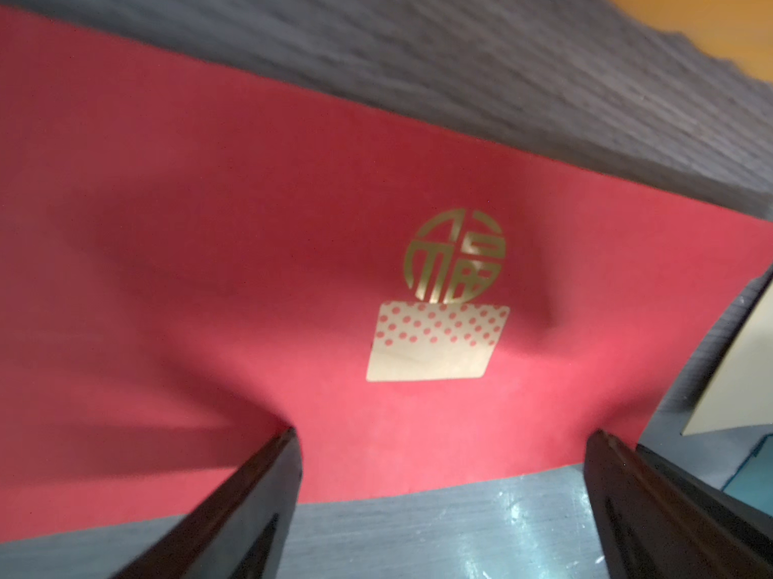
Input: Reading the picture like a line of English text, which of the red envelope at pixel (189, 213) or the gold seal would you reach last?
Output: the gold seal
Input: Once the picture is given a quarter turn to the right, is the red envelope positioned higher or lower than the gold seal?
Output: higher
